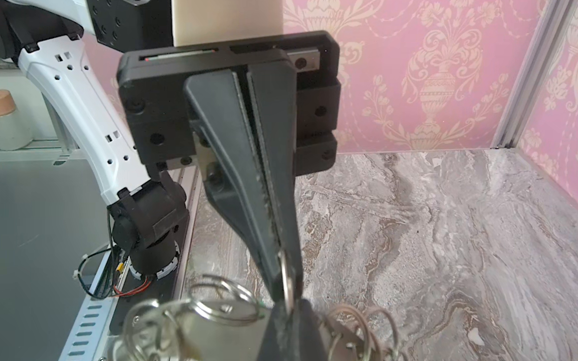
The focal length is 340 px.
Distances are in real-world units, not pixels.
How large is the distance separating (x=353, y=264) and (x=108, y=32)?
1.450ft

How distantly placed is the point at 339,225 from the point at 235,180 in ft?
1.641

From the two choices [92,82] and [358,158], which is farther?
[358,158]

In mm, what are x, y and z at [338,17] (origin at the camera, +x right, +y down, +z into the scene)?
(100, -305, 633)

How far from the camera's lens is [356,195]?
654 millimetres

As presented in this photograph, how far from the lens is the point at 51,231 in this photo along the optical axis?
570 mm

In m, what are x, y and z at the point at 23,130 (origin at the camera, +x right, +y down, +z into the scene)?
(-0.575, -0.105, 0.727)

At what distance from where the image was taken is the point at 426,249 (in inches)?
22.39

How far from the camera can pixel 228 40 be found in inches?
6.22

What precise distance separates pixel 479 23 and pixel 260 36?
0.694 meters

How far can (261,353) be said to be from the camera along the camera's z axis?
7.8 centimetres

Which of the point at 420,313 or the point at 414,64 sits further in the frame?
the point at 414,64

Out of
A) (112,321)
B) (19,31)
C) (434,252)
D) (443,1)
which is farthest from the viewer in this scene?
(443,1)

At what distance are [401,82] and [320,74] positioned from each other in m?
0.631

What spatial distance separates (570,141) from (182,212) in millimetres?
757

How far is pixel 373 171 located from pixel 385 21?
0.289 m

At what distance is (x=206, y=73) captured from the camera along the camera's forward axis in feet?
0.435

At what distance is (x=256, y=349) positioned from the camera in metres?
0.162

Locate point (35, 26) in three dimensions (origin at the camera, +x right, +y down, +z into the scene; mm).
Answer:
(-286, -163, 362)

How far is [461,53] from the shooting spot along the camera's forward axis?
0.701 meters

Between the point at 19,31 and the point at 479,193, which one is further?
the point at 479,193

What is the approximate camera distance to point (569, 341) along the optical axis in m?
0.470

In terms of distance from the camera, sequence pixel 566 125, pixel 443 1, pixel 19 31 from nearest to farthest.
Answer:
pixel 19 31 → pixel 443 1 → pixel 566 125
